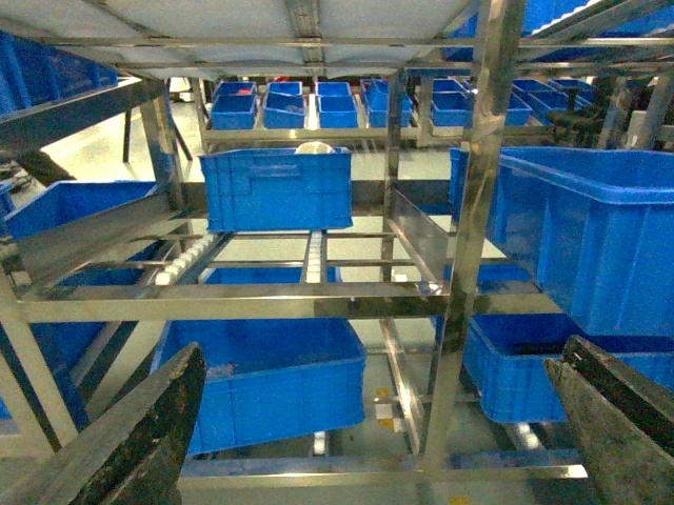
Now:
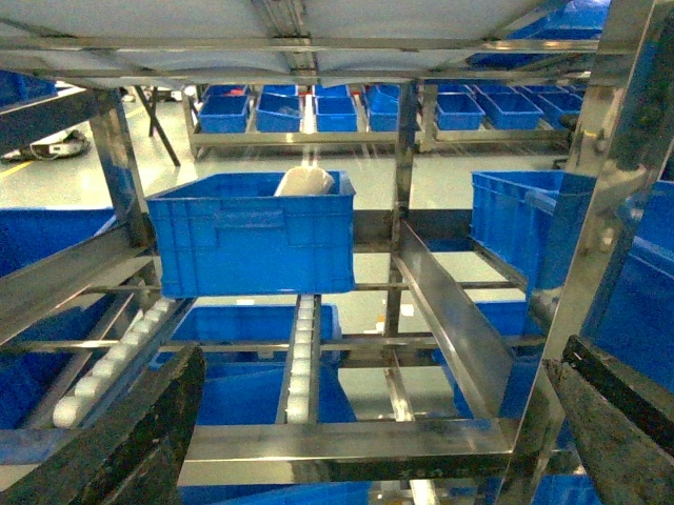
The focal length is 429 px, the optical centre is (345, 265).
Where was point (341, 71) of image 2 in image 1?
[342, 62]
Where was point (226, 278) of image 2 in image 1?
[256, 217]
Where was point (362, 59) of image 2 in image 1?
[357, 52]
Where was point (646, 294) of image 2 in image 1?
[534, 195]
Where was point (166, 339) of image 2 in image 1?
[213, 260]
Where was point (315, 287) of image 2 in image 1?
[322, 224]
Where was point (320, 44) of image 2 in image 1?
[328, 42]
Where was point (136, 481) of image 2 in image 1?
on the gripper
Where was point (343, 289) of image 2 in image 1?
[344, 225]
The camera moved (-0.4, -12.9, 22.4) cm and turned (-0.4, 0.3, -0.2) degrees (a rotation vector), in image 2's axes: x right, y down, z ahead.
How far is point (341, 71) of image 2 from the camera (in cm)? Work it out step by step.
In image 1: (342, 62)
Lens distortion: small
Without the rotation = (342, 62) rotated by (0.4, -0.3, 0.2) degrees = (340, 58)
Disparity in y = 58 − 71 = -13 px
Pixels from centre = 58 − 265 = -207 px
Depth = (focal length × move down − pixels from centre × move ahead) ÷ disparity = (429 × (-12.9) − (-207) × 22.4) ÷ (-13) = (-5534.1 − (-4636.8)) ÷ (-13) = -897.3 ÷ (-13) = 69.0 cm
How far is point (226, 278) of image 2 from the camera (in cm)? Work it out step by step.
In image 1: (256, 217)
Lens distortion: small
Without the rotation = (256, 217) rotated by (0.4, -0.3, 0.2) degrees = (254, 214)
Disparity in y = 214 − 278 = -64 px
Pixels from centre = 214 − 265 = -51 px
Depth = (focal length × move down − pixels from centre × move ahead) ÷ disparity = (429 × (-12.9) − (-51) × 22.4) ÷ (-64) = (-5534.1 − (-1142.4)) ÷ (-64) = -4391.7 ÷ (-64) = 68.6 cm
